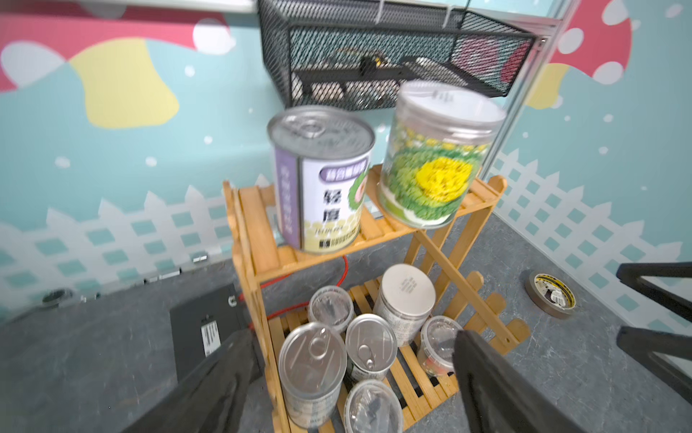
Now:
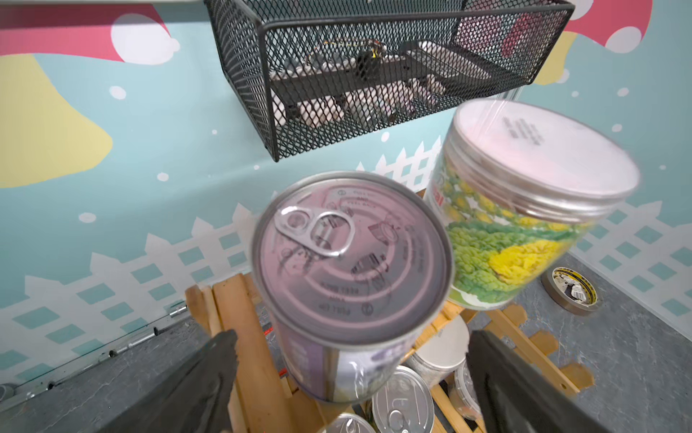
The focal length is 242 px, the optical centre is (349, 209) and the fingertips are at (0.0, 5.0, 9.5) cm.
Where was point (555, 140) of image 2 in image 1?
[461, 103]
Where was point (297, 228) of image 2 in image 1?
[293, 125]
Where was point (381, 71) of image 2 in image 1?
[379, 72]
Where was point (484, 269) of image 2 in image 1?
[414, 185]
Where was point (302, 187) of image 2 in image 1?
[297, 109]
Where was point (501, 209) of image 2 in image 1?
[417, 134]
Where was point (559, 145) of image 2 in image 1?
[460, 103]
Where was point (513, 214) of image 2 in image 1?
[423, 137]
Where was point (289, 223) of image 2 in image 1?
[289, 123]
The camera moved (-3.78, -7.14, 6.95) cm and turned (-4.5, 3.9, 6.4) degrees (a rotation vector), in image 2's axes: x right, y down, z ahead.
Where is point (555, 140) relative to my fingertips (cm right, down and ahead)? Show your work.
In image 1: (461, 103)
Lens distortion: small
With the camera's turn undone = (461, 103) rotated by (4.5, -3.9, -6.4) degrees = (432, 72)
Shift in x = 432 - 555 = -123 px
Pixels from centre = 432 - 349 = 83 px
Depth = (focal length × move right - pixels from centre × move ahead) / shift = (242 × (-3.78) - 83 × 6.95) / (-123) = (-914.76 - 576.85) / (-123) = -1491.61 / (-123) = 12.1 cm
Right of the camera ≈ 10.3 cm
Down from the camera ≈ -3.2 cm
Offset = (right, down, depth) - fingertips = (10.3, -3.2, 12.1) - (0.0, 5.0, 9.5) = (10.3, -8.2, 2.6) cm
Between the fingers? no
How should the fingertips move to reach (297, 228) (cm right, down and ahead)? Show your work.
In image 1: (293, 125)
Lens distortion: small, but non-square pixels can throw off triangulation
Depth by eye ≈ 9.2 cm
Right of the camera = (x - centre x) × depth / focal length = (297 - 349) × 9.2 / 242 = -2.0 cm
Down from the camera = (y - centre y) × depth / focal length = (228 - 209) × 9.2 / 242 = 0.7 cm
Offset = (right, down, depth) - fingertips = (-2.0, 0.7, 9.2) - (0.0, 5.0, 9.5) = (-2.0, -4.3, -0.3) cm
Between the fingers? no
